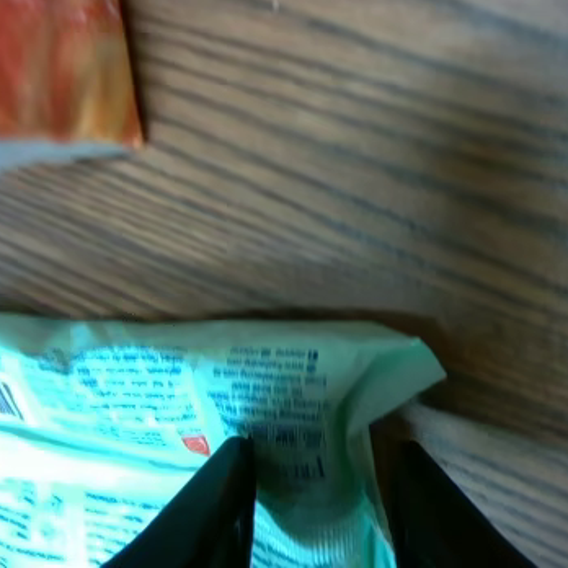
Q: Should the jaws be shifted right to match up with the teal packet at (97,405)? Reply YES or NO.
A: NO
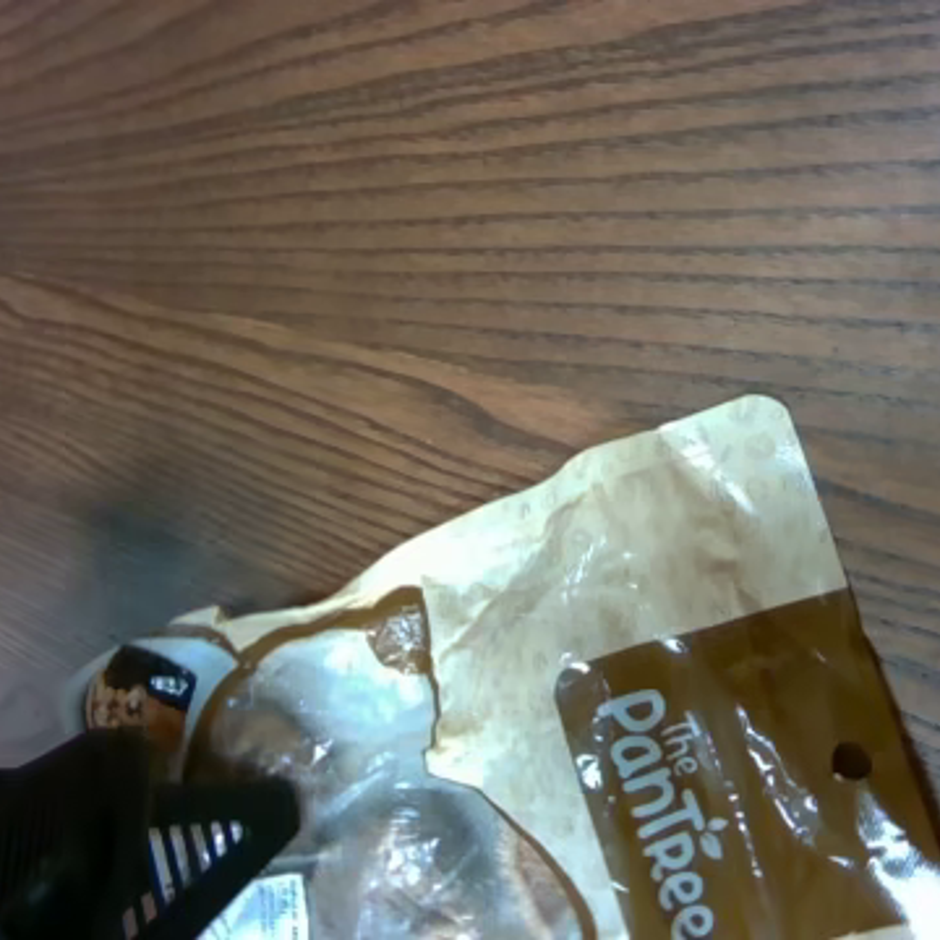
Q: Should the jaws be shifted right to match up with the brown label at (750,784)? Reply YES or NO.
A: YES
